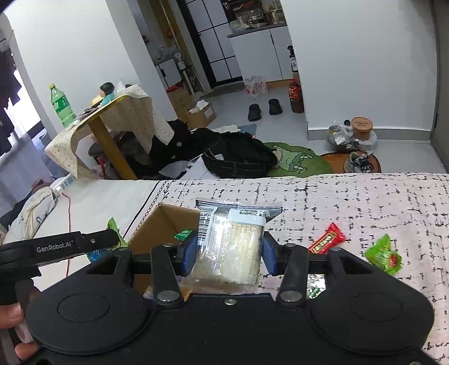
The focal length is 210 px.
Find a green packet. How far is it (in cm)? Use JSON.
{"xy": [381, 255], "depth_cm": 21.9}
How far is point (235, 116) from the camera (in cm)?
195.9
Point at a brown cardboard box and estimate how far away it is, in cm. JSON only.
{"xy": [181, 100], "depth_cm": 186.6}
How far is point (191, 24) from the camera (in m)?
2.39
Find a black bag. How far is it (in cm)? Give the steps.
Position in the image: (247, 159)
Opposite edges: (202, 155), (274, 155)
Size in the image = 274 − 202 = 72 px
True size ≈ 40.1 cm
Depth = focal length × true size ÷ size in the image = 210 × 40.1 ÷ 72 = 117.0 cm
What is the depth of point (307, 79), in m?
1.06
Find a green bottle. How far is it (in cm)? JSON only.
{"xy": [59, 102], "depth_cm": 67.1}
